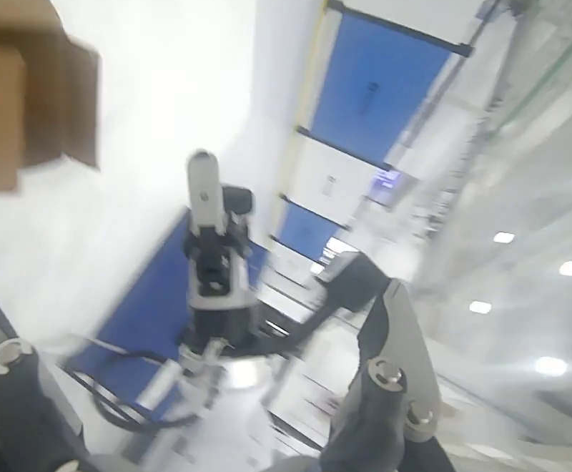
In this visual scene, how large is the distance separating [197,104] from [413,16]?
288.3 cm

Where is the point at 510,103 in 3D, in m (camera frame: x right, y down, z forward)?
(2.996, -1.775, 5.329)

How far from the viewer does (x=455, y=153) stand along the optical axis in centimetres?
569.0

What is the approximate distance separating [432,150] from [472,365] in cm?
334.6

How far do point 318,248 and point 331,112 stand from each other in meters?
2.313

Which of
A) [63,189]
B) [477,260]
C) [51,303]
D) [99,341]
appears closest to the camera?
[63,189]

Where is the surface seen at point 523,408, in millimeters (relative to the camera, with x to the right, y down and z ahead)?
(3320, 2424, 5222)

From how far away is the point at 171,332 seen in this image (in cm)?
61.7

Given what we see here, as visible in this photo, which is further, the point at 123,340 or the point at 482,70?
the point at 482,70

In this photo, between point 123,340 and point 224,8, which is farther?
point 123,340

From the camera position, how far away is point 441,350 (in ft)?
19.371

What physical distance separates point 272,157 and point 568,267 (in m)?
4.039

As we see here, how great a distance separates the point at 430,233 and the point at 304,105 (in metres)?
3.796

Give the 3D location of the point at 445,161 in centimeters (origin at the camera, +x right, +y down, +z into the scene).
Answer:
(234.4, -110.5, 580.7)

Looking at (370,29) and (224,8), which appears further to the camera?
(370,29)

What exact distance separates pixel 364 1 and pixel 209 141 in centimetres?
288.2

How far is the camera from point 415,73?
312.4 cm

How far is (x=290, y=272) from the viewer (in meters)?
6.396

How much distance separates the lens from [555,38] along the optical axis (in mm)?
4563

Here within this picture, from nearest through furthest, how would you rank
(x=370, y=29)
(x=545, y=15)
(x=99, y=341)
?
(x=99, y=341)
(x=370, y=29)
(x=545, y=15)

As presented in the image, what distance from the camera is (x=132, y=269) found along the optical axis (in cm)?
57.1

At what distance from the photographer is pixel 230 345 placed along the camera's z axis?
0.264 metres

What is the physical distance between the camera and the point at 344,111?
12.206 feet
